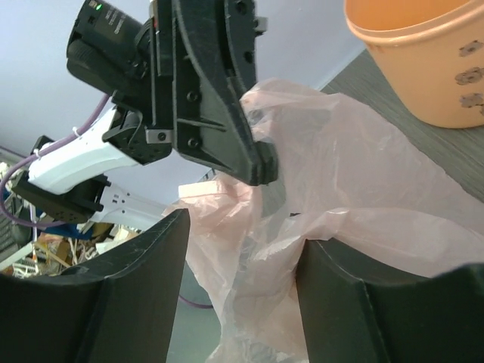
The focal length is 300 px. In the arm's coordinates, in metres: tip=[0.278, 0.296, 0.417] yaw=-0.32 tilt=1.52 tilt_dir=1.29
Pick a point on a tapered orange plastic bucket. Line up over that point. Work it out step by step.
Tapered orange plastic bucket: at (423, 53)
Going straight down, the gripper lands at: (237, 216)
Error right in the image ≈ 0.129 m
Error up in the image ≈ 0.260 m
Image right, in the arm's axes = (cos(yaw), sin(yaw)) = (cos(-0.32), sin(-0.32)) = (0.949, -0.315)
Image up, in the arm's axes = (-sin(yaw), cos(yaw)) = (0.315, 0.949)
Move = error right × image right + error up × image up = 0.129 × (0.949, -0.315) + 0.260 × (0.315, 0.949) = (0.204, 0.206) m
Goal = tip + move = (0.278, 0.296) + (0.204, 0.206) = (0.482, 0.502) m
Length of the move = √(0.204² + 0.206²) = 0.290 m
Already lined up (within 0.02 m)? 0.290 ≥ 0.02, so no
